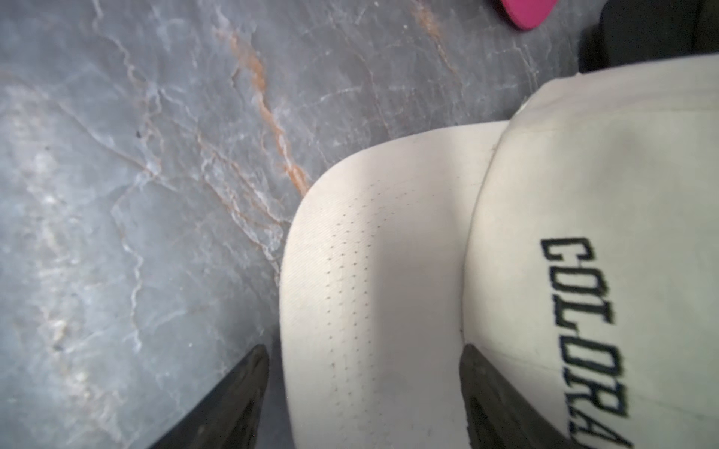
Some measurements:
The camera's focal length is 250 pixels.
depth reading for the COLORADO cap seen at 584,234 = 9 centimeters
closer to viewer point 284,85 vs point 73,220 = point 73,220
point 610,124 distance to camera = 9 centimeters
